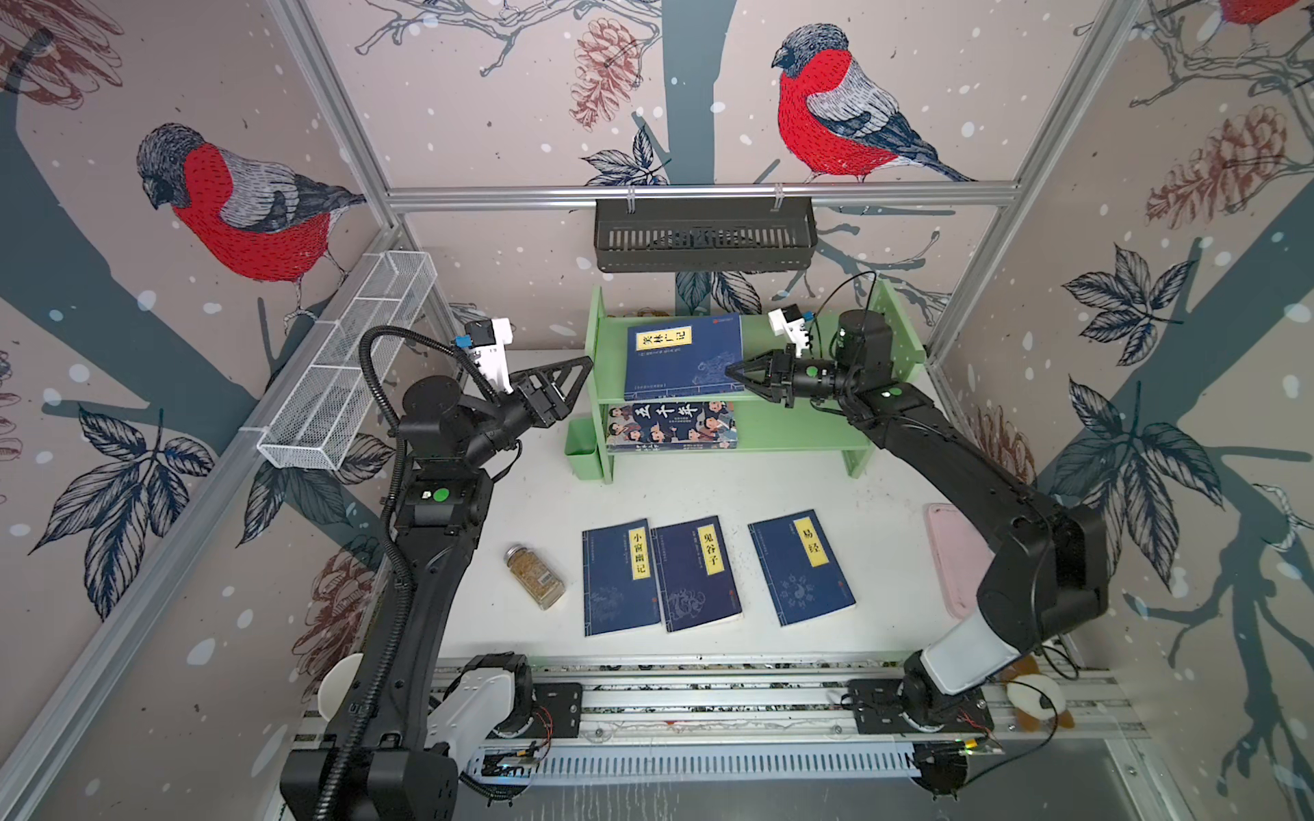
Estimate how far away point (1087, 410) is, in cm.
79.6
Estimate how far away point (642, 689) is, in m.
0.776
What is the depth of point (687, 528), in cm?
92.7
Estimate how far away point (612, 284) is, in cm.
112.1
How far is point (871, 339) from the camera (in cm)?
61.0
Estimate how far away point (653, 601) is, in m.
0.835
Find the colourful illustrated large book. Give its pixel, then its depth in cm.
(649, 425), 90.4 cm
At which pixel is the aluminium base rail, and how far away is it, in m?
(718, 716), 0.748 m
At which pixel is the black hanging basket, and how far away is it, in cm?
(626, 239), 94.8 cm
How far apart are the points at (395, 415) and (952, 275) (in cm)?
112.8
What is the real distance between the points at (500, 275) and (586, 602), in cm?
70.3
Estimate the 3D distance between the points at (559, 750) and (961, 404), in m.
1.075
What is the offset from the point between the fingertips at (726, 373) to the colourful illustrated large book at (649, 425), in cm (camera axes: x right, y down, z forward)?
-12.2, 8.9, 15.5
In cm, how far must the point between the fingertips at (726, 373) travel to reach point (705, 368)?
3.3
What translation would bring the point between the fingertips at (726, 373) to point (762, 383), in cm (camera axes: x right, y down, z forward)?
4.6, 1.7, -4.4
